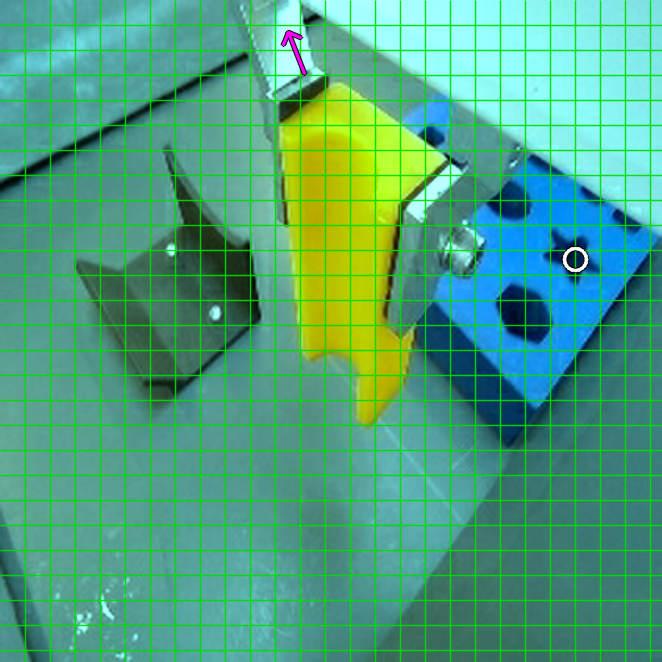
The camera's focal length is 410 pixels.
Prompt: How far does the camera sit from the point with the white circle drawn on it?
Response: The point with the white circle drawn on it sits about 0.333m away.

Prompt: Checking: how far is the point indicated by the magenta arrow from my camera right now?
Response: Depth: 0.123m.

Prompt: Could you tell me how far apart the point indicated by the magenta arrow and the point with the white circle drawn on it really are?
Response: They're about 0.305m apart.

